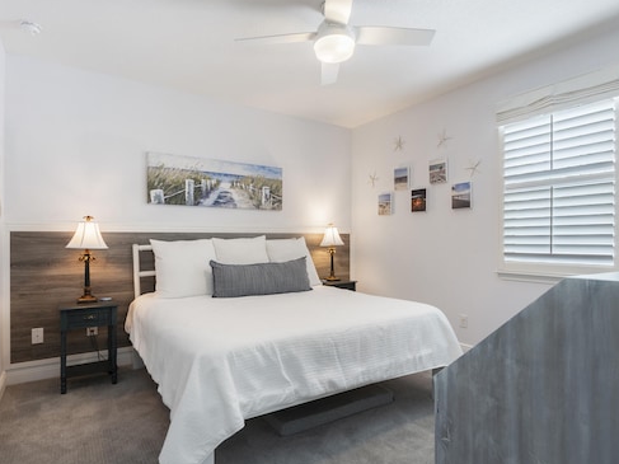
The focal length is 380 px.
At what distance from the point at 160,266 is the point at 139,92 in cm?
161

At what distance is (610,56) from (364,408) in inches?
113

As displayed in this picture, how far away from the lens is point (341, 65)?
10.2ft

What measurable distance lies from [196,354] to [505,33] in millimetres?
2809

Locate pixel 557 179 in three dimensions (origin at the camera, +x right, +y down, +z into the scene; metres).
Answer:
(1.84, -0.38, 2.87)

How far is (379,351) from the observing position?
7.24 feet

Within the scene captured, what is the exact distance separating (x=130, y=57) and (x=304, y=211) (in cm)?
227

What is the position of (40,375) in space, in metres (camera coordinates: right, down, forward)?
(-2.16, 1.15, 2.99)

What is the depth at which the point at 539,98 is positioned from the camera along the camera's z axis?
9.70 ft

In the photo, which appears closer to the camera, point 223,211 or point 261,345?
point 261,345

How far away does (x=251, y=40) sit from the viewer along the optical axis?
7.38 feet

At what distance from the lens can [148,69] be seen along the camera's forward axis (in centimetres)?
320

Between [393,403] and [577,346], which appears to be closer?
[577,346]

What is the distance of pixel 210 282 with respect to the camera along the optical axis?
3.17 meters

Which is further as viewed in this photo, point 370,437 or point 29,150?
point 29,150

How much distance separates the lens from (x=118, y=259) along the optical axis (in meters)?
3.32

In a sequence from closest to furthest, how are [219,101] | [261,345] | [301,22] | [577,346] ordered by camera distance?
[577,346], [261,345], [301,22], [219,101]

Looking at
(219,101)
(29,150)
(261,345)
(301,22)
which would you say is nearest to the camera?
(261,345)

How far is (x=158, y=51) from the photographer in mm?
2895

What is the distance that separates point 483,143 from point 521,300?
4.51 feet

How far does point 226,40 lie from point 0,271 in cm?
240

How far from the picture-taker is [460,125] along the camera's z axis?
3.56 meters

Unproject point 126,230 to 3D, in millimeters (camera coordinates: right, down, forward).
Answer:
(-1629, -8, 3373)
